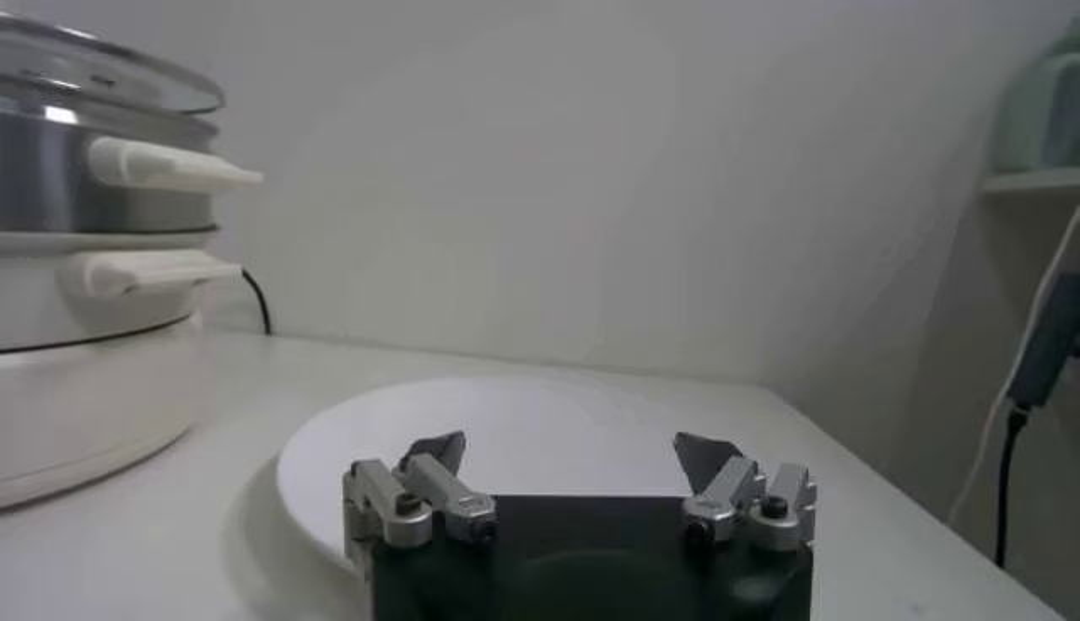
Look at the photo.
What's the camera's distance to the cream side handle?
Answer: around 29.0 centimeters
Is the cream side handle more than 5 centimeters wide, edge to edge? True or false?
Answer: false
